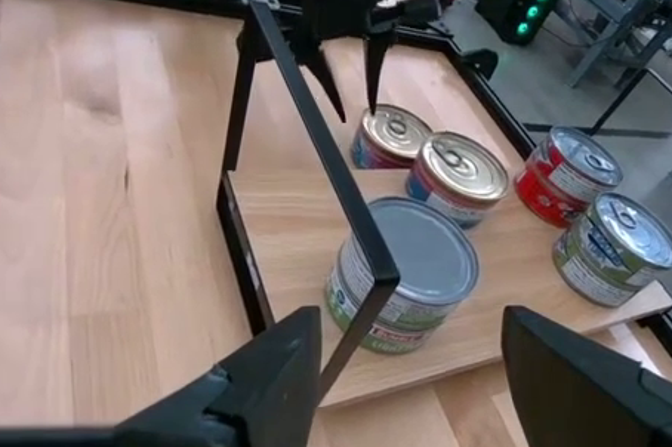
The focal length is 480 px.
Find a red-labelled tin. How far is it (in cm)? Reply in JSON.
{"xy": [576, 167], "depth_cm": 44.8}
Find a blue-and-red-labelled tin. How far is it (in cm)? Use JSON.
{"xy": [392, 133], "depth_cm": 49.2}
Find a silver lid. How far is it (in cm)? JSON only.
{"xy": [638, 231], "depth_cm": 41.6}
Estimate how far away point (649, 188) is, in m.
2.604
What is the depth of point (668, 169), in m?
2.880
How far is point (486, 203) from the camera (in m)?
0.403
